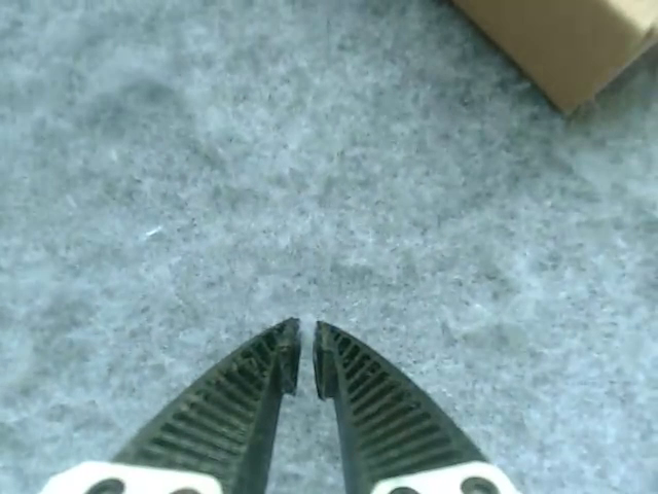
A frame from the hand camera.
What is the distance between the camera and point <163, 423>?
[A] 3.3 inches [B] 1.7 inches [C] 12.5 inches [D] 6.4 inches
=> A
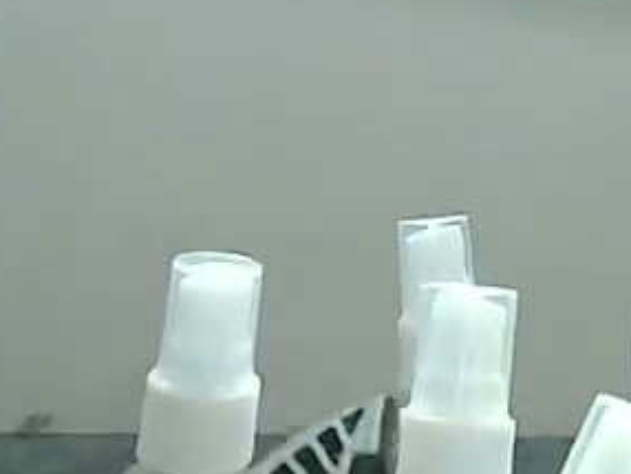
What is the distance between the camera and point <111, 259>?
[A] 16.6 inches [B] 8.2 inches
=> A
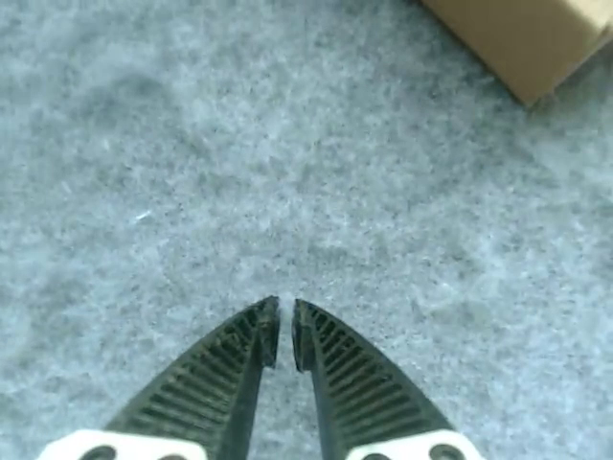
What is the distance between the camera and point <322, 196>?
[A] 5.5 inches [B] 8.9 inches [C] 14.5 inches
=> A
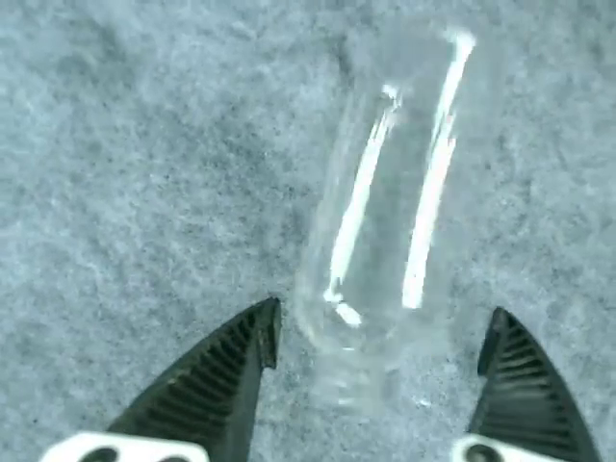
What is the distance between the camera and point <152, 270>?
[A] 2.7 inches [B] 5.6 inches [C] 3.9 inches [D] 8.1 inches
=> B
